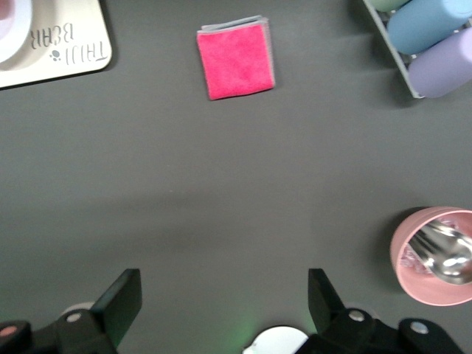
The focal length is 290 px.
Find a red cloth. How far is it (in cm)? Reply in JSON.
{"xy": [236, 57], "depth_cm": 50.4}
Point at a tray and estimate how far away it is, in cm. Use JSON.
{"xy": [55, 40], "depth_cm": 51.1}
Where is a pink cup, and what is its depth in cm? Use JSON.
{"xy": [422, 286], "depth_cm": 56.4}
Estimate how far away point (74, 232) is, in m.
0.610
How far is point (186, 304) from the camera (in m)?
0.651
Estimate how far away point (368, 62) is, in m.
0.509
